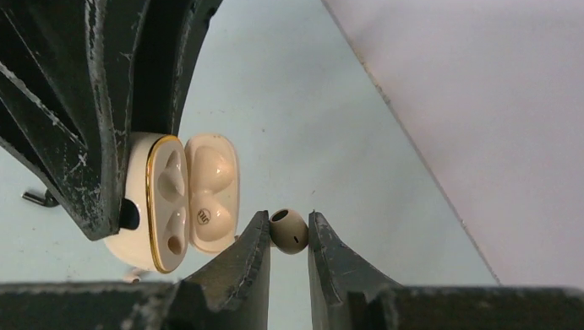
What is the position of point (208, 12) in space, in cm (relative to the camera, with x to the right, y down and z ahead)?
(-3.0, -5.5, 13.2)

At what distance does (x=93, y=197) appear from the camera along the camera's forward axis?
0.389ft

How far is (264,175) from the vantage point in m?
0.453

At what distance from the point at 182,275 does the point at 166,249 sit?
0.839 feet

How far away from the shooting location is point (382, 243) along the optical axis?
1.725 ft

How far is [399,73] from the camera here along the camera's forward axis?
23.93 inches

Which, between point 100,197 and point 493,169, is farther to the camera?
point 493,169

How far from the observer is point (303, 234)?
14.2cm

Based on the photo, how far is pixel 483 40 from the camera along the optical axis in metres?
0.505

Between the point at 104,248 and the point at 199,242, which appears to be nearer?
the point at 199,242

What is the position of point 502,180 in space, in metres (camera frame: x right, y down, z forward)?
(0.336, 0.025, 0.577)

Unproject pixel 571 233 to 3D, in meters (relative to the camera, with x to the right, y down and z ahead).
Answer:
(0.426, 0.105, 0.546)

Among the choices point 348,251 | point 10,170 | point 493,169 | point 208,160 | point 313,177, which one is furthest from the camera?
point 493,169

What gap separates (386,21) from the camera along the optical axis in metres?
0.583

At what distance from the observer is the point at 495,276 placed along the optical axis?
2.138 feet

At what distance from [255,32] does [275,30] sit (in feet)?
0.121

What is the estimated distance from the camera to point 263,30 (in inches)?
20.64

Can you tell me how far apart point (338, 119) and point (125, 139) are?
458 millimetres

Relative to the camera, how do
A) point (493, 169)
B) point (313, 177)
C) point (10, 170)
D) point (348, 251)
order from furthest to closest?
point (493, 169), point (313, 177), point (10, 170), point (348, 251)

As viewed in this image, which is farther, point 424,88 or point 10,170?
point 424,88

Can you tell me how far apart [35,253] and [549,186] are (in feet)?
2.121

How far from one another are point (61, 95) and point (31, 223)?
268mm

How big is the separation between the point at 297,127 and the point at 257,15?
6.85 inches
